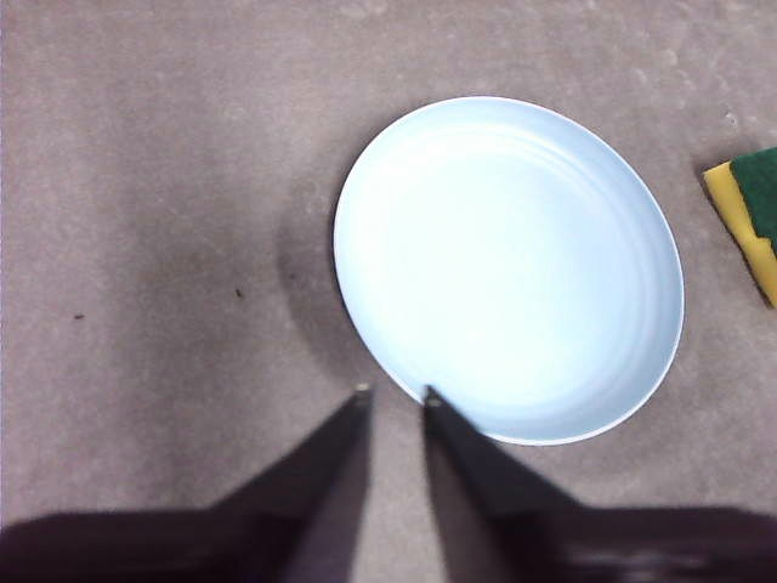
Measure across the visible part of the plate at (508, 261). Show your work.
True size ≈ 21.0 cm
Opposite edges: (343, 187), (676, 348)
Size in pixels = √((676 - 343)² + (348 - 187)²) = 370 px
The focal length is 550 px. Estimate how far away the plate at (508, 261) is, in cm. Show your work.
Distance = focal length × true size / size in pixels = 550 × 21.0 / 370 = 31.2 cm
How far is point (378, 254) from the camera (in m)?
0.31
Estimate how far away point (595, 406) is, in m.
0.29
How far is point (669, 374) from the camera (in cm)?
33.2
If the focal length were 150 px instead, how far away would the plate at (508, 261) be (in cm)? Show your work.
Distance = focal length × true size / size in pixels = 150 × 21.0 / 370 = 8.5 cm
